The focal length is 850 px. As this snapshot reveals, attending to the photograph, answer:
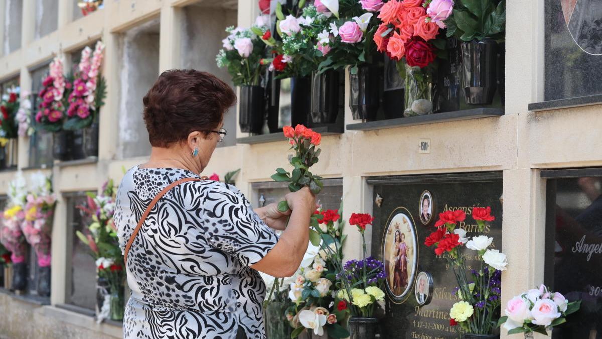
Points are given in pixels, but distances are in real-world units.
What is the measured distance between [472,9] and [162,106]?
64.9 inches

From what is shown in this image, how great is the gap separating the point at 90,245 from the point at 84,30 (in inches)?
94.5

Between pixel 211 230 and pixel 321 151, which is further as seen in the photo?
pixel 321 151

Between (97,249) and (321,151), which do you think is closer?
(321,151)

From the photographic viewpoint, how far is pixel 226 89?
2773mm

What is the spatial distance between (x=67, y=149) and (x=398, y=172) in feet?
17.9

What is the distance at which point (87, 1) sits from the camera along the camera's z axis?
9.18 m

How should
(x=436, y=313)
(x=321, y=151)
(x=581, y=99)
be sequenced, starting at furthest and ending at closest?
(x=321, y=151) > (x=436, y=313) > (x=581, y=99)

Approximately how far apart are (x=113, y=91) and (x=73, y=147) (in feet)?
3.93

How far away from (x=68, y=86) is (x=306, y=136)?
6.23 metres

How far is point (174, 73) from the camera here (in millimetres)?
2740

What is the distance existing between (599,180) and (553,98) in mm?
434

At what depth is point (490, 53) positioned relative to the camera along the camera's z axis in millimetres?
3725

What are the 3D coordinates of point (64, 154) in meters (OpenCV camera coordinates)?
(-2.49, -0.15, 8.98)

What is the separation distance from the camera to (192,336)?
2682 mm

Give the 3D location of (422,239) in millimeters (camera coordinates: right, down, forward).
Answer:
(613, 353, 4316)

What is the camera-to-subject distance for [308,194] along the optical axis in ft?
9.41

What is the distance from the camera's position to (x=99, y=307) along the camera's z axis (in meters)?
7.80

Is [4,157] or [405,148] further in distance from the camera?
[4,157]

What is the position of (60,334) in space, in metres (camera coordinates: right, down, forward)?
(-2.44, 1.67, 8.63)

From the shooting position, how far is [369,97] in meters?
4.52

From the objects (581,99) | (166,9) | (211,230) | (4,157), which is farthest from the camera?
(4,157)

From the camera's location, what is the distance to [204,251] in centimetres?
262
